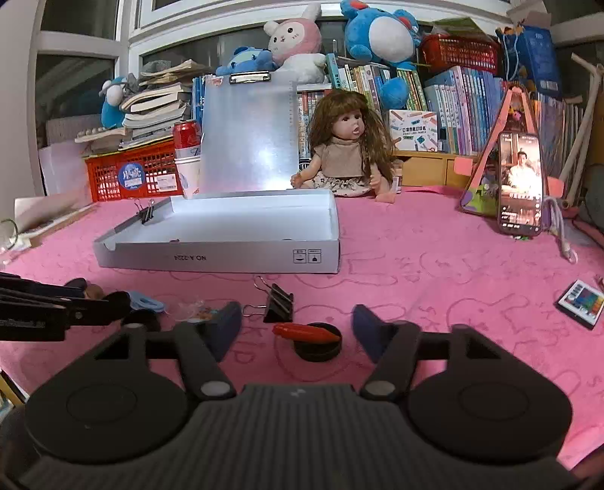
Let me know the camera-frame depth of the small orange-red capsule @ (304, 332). Around 181 mm.
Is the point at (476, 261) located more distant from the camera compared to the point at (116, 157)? No
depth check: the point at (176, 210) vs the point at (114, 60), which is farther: I think the point at (114, 60).
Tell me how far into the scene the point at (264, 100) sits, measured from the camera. I'd estimate 593 mm.
